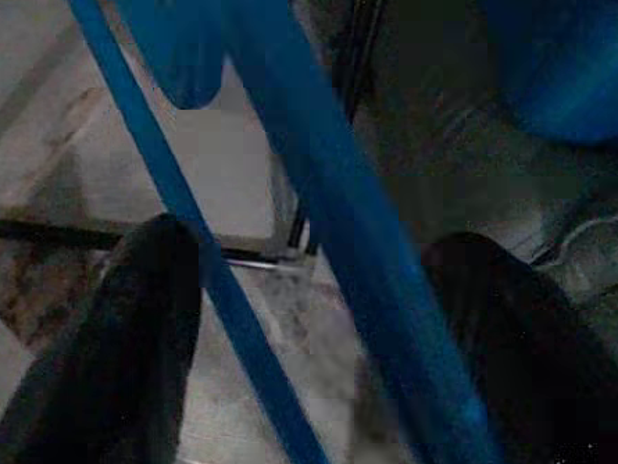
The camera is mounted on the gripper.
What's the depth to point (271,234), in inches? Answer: 35.0
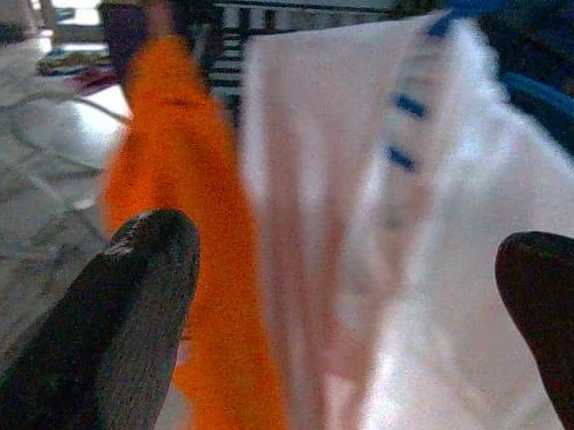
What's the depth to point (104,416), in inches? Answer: 2.4
